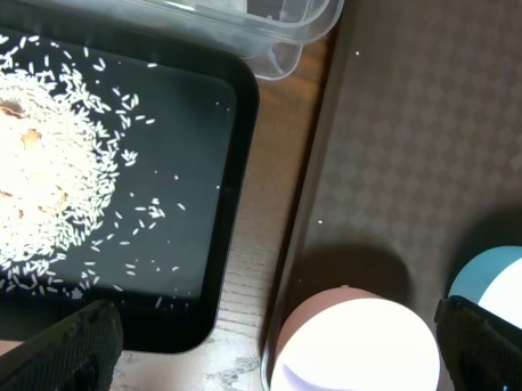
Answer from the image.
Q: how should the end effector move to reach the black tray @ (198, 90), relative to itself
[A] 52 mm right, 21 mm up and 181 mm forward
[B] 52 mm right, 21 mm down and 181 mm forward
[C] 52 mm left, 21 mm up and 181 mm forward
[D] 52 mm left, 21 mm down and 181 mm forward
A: C
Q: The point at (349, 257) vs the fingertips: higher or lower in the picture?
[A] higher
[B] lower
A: A
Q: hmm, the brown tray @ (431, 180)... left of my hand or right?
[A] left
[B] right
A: B
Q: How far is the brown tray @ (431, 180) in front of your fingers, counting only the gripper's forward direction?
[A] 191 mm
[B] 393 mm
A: A
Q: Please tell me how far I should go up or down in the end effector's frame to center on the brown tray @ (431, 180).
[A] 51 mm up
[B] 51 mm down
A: B
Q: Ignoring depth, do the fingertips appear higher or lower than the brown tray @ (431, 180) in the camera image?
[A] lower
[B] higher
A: A
